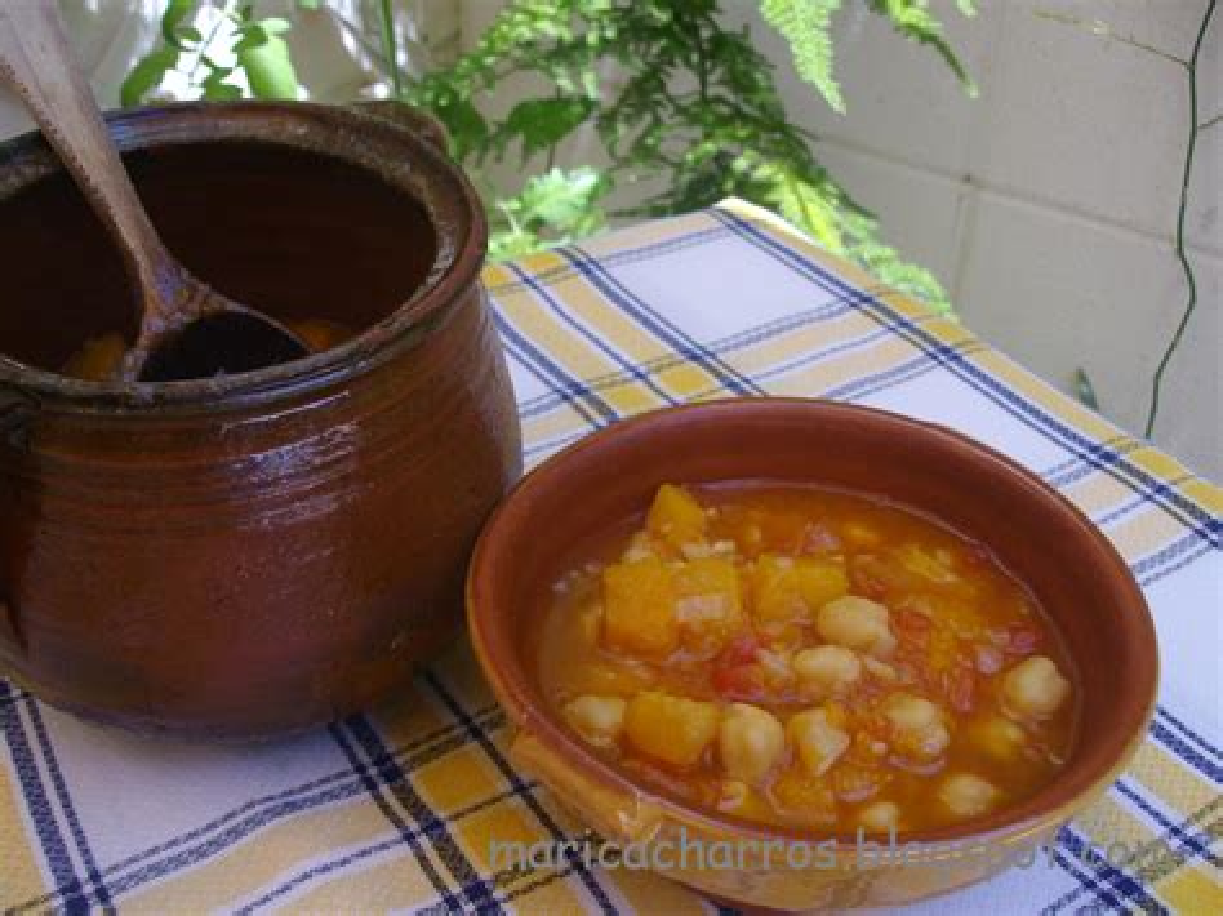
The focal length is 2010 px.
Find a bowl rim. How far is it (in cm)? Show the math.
Position in the image: (741, 826)
Endpoints: (468, 589), (1154, 697)
Apparent size = √((1154 − 468)² + (697 − 589)²) = 694 px
True size ≈ 13.1 cm
Depth = focal length × true size / apparent size = 2010 × 13.1 / 694 = 37.9 cm
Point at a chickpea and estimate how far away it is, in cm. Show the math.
Position in the image: (749, 741)
Endpoints: (744, 703), (749, 783)
Apparent size = √((749 − 744)² + (783 − 703)²) = 80 px
True size ≈ 1.6 cm
Depth = focal length × true size / apparent size = 2010 × 1.6 / 80 = 40.2 cm
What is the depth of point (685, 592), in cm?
42.2
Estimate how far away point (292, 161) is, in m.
0.455
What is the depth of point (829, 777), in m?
0.398
